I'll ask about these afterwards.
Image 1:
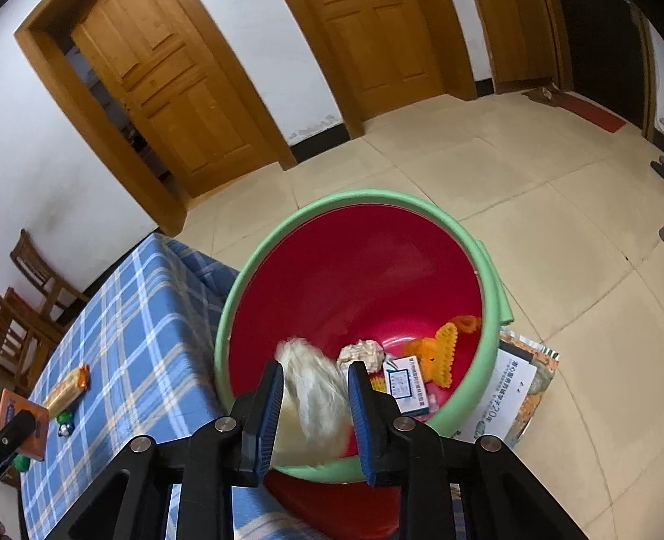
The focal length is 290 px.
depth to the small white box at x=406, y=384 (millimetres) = 346
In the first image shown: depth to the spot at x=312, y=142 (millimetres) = 1585
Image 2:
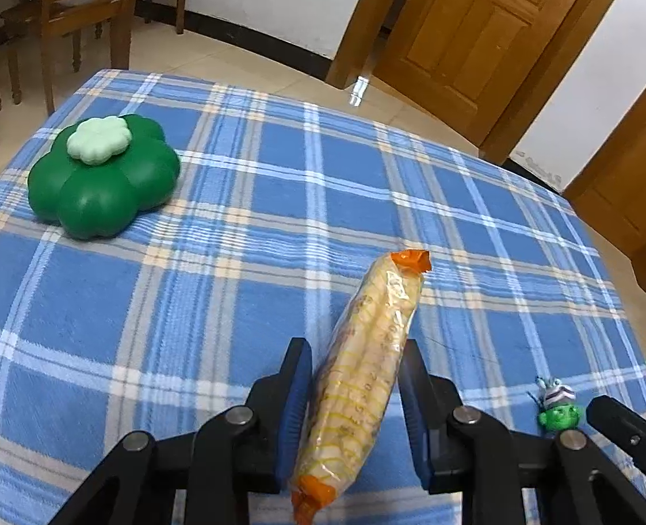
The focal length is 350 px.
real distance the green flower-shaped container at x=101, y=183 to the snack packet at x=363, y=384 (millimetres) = 157
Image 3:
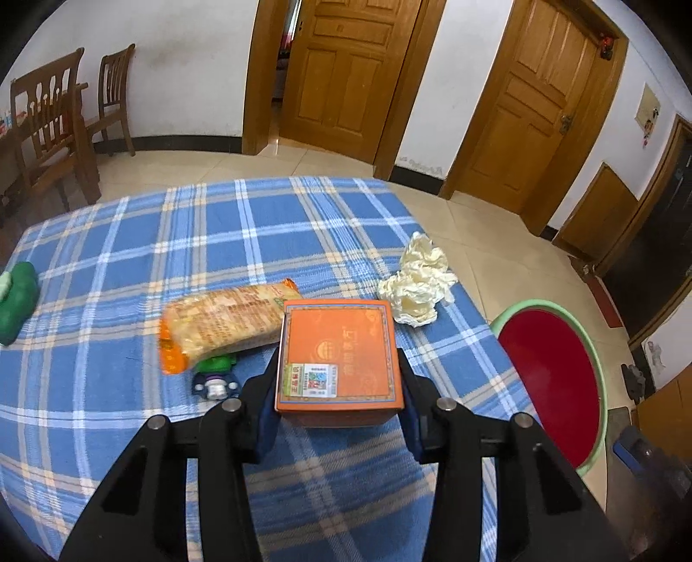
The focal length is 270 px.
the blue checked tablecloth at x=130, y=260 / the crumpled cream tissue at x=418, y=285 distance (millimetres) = 245
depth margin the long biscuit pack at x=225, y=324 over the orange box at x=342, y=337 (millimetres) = 34
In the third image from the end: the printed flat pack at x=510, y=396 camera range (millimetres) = 309
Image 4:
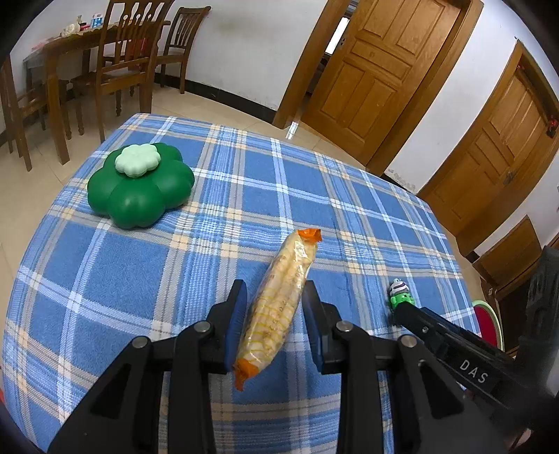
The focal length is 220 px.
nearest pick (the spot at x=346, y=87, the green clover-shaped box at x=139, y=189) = green clover-shaped box at x=139, y=189
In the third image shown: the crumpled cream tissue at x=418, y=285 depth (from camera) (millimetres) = 178
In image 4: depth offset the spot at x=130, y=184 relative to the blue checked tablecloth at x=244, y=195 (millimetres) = -72
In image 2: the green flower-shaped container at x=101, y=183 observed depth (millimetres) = 153
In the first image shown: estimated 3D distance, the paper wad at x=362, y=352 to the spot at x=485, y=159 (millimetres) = 1148
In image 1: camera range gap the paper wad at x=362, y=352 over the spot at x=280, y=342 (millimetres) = 74
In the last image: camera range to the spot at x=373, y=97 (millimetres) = 1410
